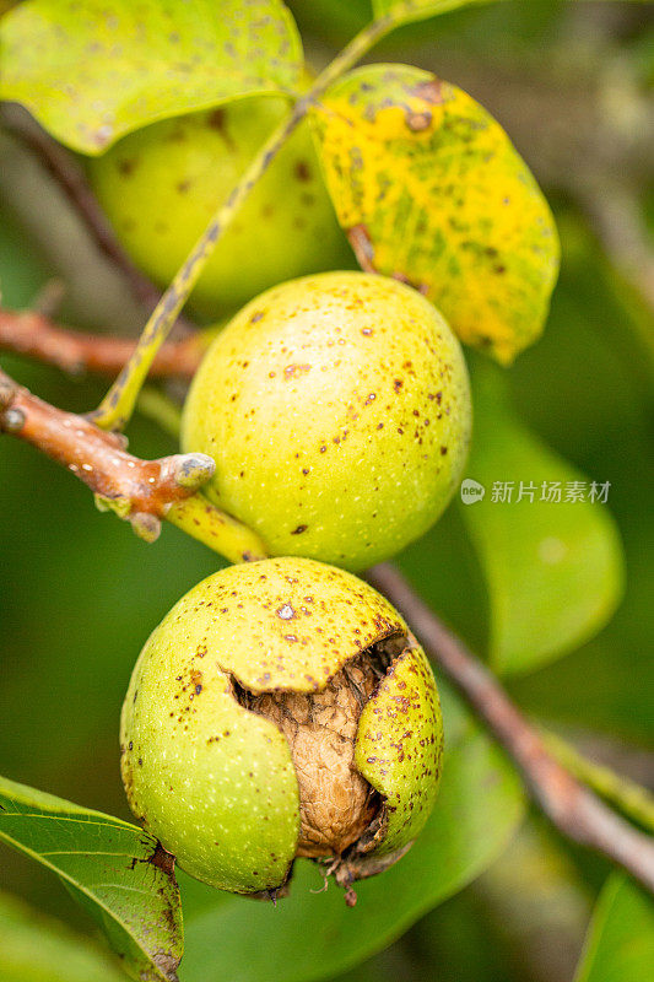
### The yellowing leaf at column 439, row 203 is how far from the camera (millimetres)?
Approx. 218 millimetres.

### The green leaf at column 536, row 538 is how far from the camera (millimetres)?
Approx. 269 millimetres.

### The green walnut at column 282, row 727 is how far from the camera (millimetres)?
Approx. 181 millimetres.

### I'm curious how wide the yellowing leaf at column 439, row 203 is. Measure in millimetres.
Approx. 29 millimetres.

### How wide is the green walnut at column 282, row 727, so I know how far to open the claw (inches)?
Approx. 1.7 inches.

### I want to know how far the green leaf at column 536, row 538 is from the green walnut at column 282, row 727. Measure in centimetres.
Approx. 10.1 centimetres.

